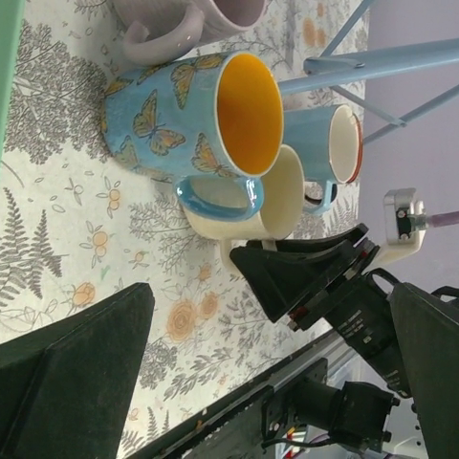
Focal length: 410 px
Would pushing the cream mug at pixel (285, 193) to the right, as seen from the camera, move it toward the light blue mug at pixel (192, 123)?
No.
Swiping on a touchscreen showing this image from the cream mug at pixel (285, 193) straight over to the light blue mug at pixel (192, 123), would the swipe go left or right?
Left.
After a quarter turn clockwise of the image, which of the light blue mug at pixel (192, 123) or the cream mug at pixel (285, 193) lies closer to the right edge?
The light blue mug.
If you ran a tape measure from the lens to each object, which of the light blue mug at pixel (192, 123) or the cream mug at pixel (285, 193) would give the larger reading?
The cream mug.
